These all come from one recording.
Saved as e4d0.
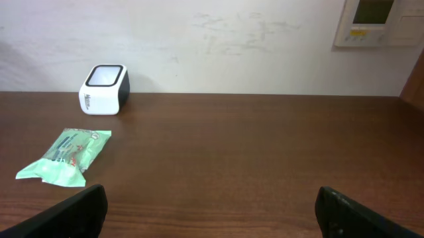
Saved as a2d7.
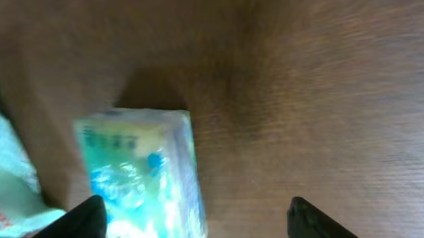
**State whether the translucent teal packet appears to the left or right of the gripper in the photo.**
left

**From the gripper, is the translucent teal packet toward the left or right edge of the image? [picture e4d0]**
left

